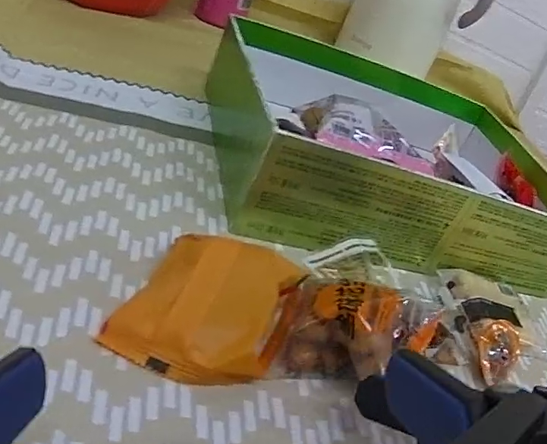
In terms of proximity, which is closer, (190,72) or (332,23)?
(190,72)

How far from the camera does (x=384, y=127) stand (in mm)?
356

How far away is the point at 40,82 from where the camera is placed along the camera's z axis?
0.391 metres

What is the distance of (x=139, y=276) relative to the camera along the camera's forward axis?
0.898 feet

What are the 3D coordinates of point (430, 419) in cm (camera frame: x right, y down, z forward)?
(3.6, 4.5, 12.0)

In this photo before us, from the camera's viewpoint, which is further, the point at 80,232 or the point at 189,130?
the point at 189,130

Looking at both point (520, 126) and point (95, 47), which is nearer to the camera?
point (95, 47)

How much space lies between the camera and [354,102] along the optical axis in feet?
1.220

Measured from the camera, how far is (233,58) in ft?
1.342

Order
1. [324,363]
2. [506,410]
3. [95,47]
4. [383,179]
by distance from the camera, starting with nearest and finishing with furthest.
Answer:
[506,410] < [324,363] < [383,179] < [95,47]

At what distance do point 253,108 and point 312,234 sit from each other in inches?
3.29

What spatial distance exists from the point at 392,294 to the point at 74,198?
7.02 inches

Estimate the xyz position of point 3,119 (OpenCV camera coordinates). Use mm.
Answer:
(-175, -67, 334)

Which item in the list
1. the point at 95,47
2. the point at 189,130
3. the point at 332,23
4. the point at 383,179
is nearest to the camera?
the point at 383,179

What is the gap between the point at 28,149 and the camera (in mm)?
319

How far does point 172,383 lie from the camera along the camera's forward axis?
0.230m

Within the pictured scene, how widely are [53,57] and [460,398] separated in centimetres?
43.0

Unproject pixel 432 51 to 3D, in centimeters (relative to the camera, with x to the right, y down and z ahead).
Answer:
(21.8, -22.7, 71.8)

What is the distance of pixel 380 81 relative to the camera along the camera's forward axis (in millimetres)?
520

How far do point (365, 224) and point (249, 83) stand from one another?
0.115 meters

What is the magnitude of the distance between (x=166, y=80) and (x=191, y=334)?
0.989ft

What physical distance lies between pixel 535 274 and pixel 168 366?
0.303 m

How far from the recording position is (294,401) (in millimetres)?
249
